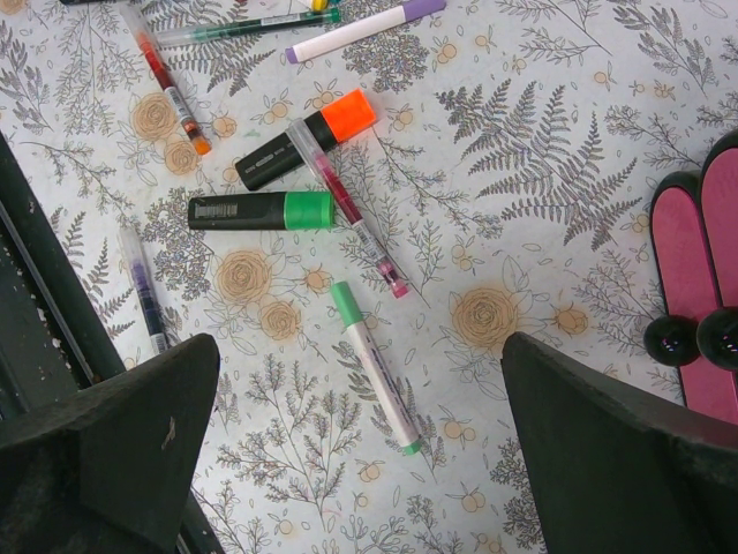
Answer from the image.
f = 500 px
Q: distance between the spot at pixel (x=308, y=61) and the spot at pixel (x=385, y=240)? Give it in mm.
The distance is about 151 mm.
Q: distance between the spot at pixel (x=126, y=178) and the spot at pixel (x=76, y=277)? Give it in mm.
The distance is about 85 mm.
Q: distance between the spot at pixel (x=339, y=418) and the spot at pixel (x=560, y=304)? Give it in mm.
The distance is about 167 mm.
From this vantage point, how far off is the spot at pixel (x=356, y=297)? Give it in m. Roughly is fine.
0.35 m.
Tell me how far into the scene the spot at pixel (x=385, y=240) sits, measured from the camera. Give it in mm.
It's about 352 mm away.
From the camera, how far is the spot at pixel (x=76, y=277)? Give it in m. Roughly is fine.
Roughly 0.38 m.
